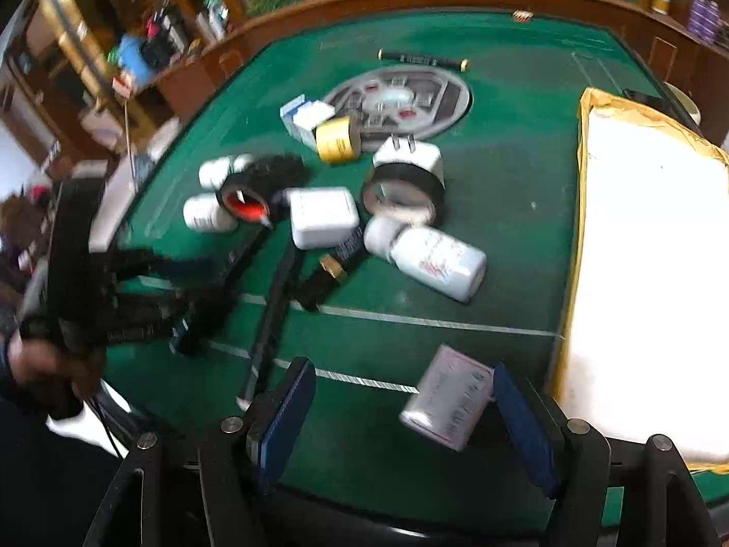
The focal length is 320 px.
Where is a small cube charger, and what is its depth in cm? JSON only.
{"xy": [323, 214], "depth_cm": 21.7}
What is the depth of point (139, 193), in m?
0.345
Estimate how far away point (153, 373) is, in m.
0.215
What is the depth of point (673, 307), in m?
0.163
